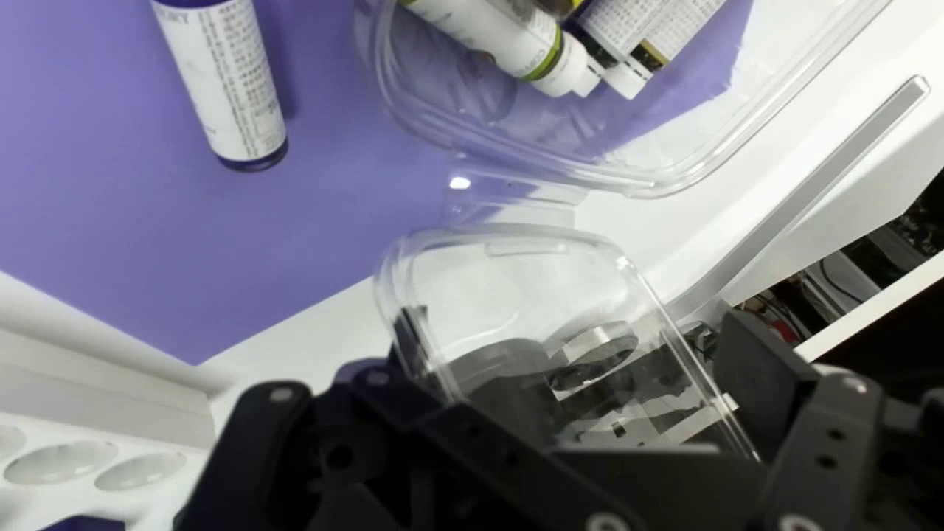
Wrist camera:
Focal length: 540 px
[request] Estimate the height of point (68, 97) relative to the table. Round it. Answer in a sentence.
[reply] Its height is 0.00 m.
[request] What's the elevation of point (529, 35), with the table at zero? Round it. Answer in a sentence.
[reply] It's 0.03 m up.
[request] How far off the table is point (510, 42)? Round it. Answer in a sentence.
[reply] Its height is 0.03 m.
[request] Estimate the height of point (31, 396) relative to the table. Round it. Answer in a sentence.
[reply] It's 0.03 m up.
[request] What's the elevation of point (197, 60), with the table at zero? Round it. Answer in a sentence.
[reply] Its height is 0.02 m.
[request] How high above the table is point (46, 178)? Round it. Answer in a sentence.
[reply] Its height is 0.00 m.
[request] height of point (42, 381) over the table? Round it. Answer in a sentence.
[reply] Its height is 0.02 m.
